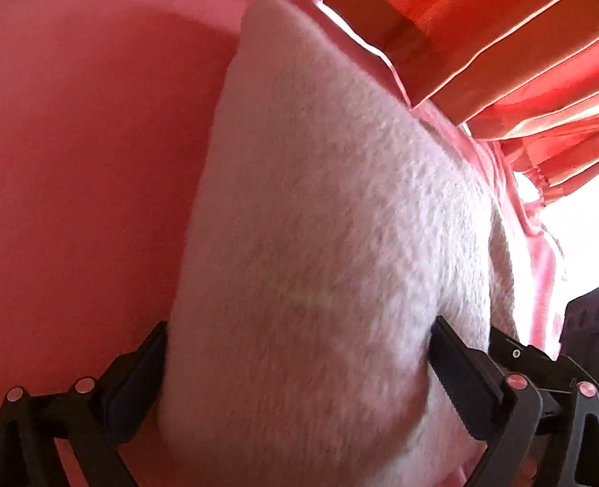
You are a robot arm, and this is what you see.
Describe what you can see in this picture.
A soft, fuzzy, pale pinkish-grey fabric item fills the middle of the view, with black gripper fingers on either side of it. Behind it is a smooth pinkish-red surface. Pleated orange-red fabric hangs in the upper right corner, next to a bright white area.
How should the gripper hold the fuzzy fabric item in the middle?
Pinch it gently but firmly from both sides, since it is soft and will squash under the fingers.
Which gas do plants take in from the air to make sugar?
Carbon dioxide
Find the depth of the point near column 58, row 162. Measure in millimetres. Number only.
102
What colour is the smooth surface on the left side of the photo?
Pinkish red
